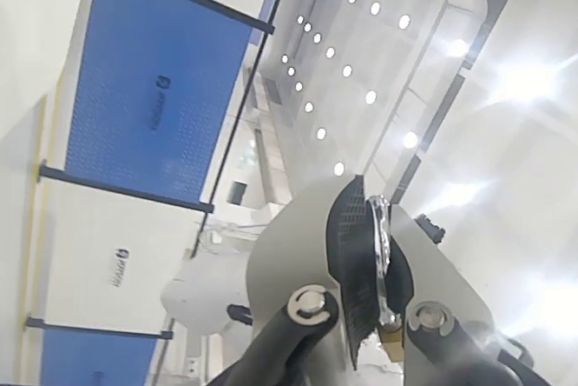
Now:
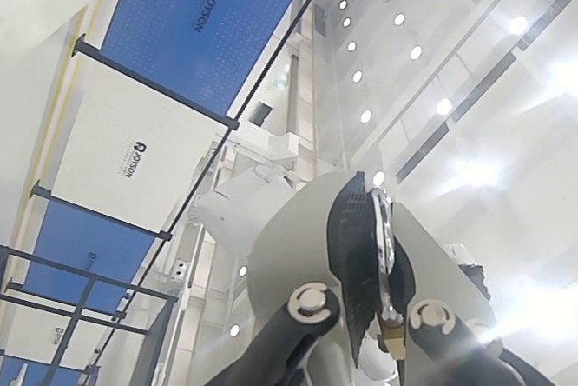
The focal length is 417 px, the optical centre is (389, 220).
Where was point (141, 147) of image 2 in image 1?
[123, 253]
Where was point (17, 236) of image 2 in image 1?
[20, 372]
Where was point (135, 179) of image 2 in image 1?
[125, 286]
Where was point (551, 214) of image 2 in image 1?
[539, 214]
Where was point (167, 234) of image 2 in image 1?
[168, 333]
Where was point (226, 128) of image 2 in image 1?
[202, 213]
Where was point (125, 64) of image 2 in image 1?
[91, 178]
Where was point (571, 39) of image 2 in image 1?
[510, 47]
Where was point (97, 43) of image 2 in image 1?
[60, 164]
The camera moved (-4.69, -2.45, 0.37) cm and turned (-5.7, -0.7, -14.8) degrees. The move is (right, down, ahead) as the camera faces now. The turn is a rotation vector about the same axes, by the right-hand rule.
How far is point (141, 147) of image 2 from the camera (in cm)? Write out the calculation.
In image 1: (123, 253)
Lens distortion: too large to triangulate
Depth ≈ 340.9 cm
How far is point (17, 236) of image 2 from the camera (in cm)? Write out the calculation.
In image 1: (20, 372)
Lens distortion: too large to triangulate
Depth ≈ 375.8 cm
